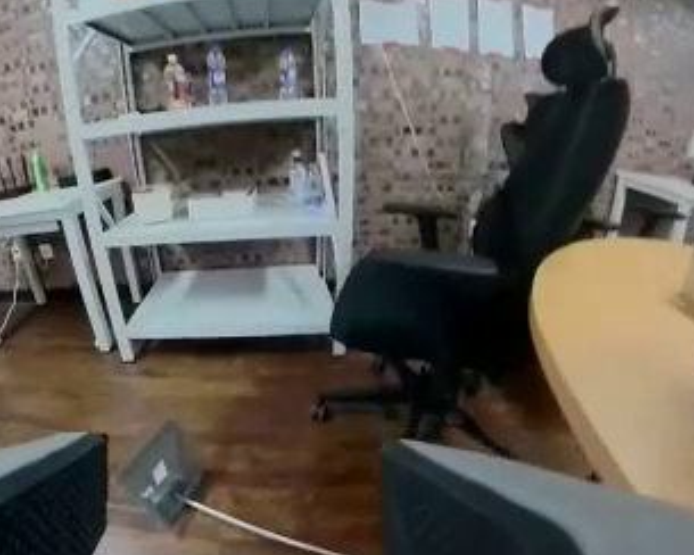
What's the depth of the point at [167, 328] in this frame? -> 128.2 cm or so.
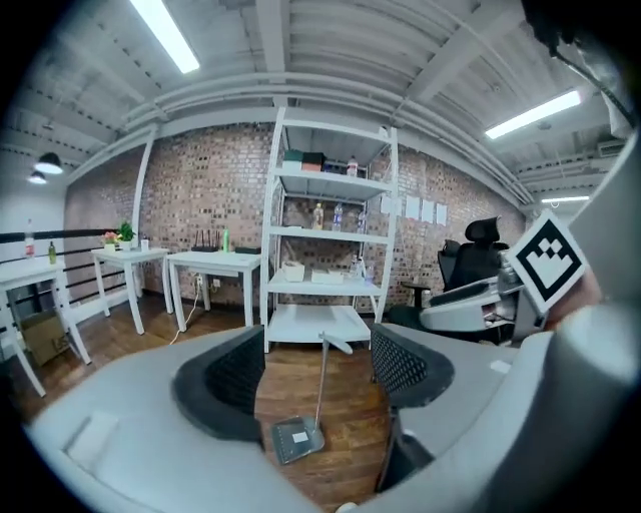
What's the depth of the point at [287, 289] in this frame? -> 107.5 cm or so.
